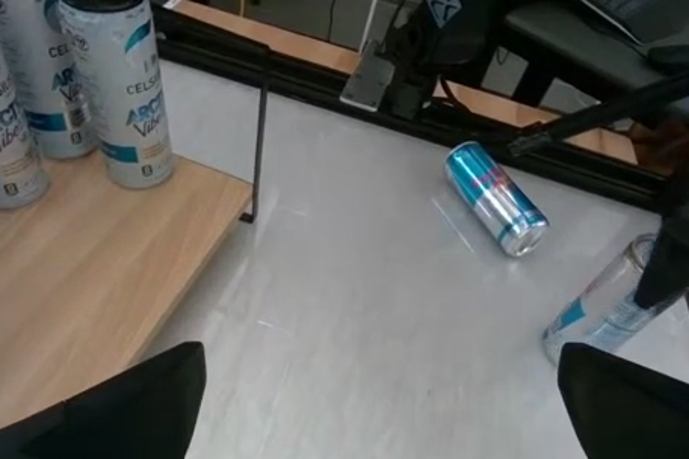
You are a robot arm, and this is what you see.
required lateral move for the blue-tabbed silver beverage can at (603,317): Right
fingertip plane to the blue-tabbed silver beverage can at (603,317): 270 millimetres
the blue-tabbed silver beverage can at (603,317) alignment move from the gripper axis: Right: 212 millimetres and down: 113 millimetres
